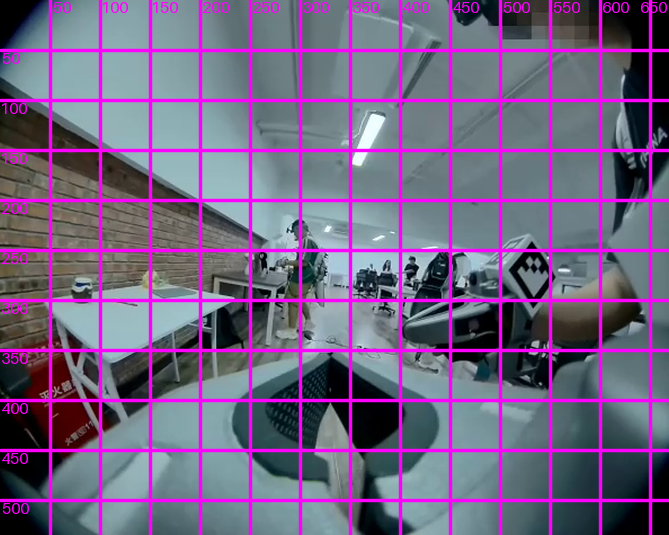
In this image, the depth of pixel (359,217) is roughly 13 feet.
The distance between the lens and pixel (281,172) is 11 feet.
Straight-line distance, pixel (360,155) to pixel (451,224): 10 feet.
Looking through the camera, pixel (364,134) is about 6 feet away.
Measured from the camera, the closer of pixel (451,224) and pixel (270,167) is pixel (270,167).
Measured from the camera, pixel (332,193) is 12 feet away.
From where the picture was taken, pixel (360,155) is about 8 feet away.
